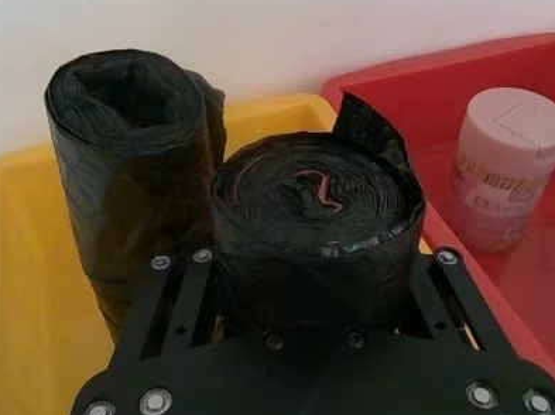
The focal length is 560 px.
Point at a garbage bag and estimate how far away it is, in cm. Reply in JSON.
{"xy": [314, 226], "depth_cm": 12.4}
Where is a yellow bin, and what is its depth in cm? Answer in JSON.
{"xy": [19, 347], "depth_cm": 22.1}
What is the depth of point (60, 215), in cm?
29.4
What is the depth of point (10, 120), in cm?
27.4
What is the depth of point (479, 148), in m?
0.291
